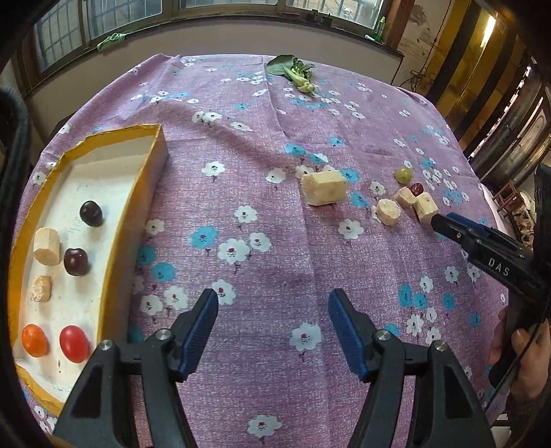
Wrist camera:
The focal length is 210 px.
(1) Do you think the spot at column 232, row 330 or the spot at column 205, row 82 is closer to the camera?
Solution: spot at column 232, row 330
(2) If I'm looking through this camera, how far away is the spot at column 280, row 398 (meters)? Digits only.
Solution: 0.127
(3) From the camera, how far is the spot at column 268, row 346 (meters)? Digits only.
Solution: 0.146
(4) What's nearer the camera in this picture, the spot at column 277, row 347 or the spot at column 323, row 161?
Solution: spot at column 277, row 347
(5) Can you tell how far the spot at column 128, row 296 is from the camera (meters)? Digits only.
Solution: 0.138
